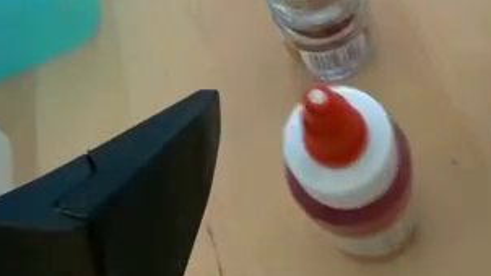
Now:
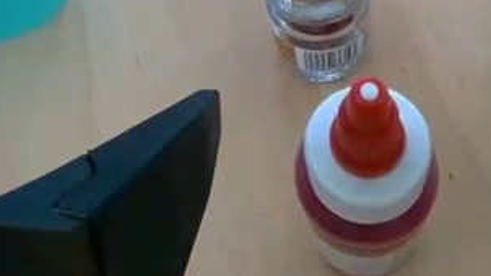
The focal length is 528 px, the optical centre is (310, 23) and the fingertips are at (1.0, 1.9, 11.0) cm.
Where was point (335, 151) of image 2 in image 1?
[306, 147]
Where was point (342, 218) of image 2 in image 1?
[325, 205]
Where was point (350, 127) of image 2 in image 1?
[313, 126]
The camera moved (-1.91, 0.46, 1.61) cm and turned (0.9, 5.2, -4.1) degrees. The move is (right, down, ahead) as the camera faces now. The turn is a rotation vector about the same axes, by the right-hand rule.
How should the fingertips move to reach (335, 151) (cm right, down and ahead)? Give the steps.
Same point in image 1: (306, 147)
Lens distortion: small
Corrected for the turn = (306, 147) rotated by (-0.9, -5.2, 4.1) degrees = (249, 154)
Disparity in x = 249 - 335 = -86 px
Pixels from centre = 249 - 310 = -61 px
Depth = (focal length * move right - pixels from centre * move ahead) / disparity = (528 * (-1.91) - (-61) * 1.61) / (-86) = (-1008.48 - (-98.21)) / (-86) = -910.27 / (-86) = 10.6 cm
Right of the camera = (x - centre x) * depth / focal length = (335 - 310) * 10.6 / 528 = 0.5 cm
Down from the camera = (y - centre y) * depth / focal length = (151 - 23) * 10.6 / 528 = 2.6 cm
From the fingertips = (right, down, depth) - fingertips = (0.5, 2.6, 10.6) - (1.0, 1.9, 11.0) = (-0.5, 0.7, -0.4) cm
Would the fingertips close on that exact spot? yes
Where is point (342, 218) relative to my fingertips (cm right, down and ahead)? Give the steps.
Same point in image 1: (325, 205)
Lens distortion: small
Corrected for the turn = (325, 205) rotated by (-0.9, -5.2, 4.1) degrees = (264, 214)
Disparity in x = 264 - 342 = -78 px
Pixels from centre = 264 - 310 = -46 px
Depth = (focal length * move right - pixels from centre * move ahead) / disparity = (528 * (-1.91) - (-46) * 1.61) / (-78) = (-1008.48 - (-74.06)) / (-78) = -934.42 / (-78) = 12.0 cm
Right of the camera = (x - centre x) * depth / focal length = (342 - 310) * 12.0 / 528 = 0.7 cm
Down from the camera = (y - centre y) * depth / focal length = (218 - 23) * 12.0 / 528 = 4.4 cm
From the fingertips = (right, down, depth) - fingertips = (0.7, 4.4, 12.0) - (1.0, 1.9, 11.0) = (-0.3, 2.5, 1.0) cm
Would the fingertips close on that exact spot? no
